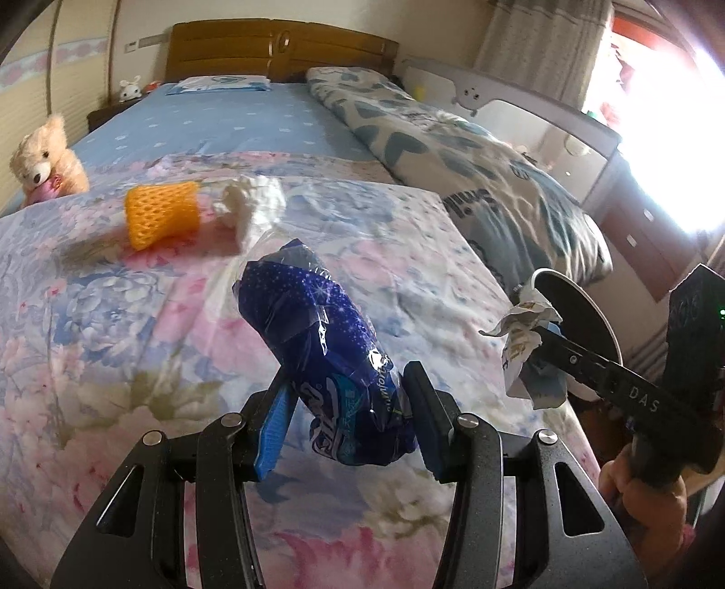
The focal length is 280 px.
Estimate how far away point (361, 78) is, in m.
1.50
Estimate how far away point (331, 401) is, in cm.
10.2
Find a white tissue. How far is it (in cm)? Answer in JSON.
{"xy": [250, 205], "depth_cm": 22.5}
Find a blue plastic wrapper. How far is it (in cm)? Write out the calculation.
Location: (333, 359)
Edges: (290, 378), (374, 333)
Size in the image = sqrt((374 - 290)^2 + (378 - 333)^2) = 95 px
Actual size ≈ 3.8 cm
Distance = focal length * actual size / size in the image = 280 * 3.8 / 95 = 11.2 cm
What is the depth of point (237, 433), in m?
0.07
